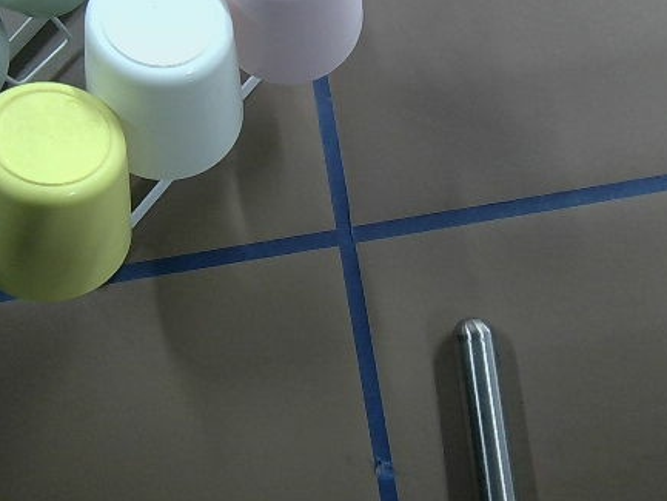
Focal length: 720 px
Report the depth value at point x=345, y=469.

About 0.413 m

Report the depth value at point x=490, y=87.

About 0.426 m

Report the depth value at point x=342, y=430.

About 0.415 m

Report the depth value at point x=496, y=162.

About 0.423 m

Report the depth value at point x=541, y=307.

About 0.415 m

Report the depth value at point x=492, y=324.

About 0.416 m

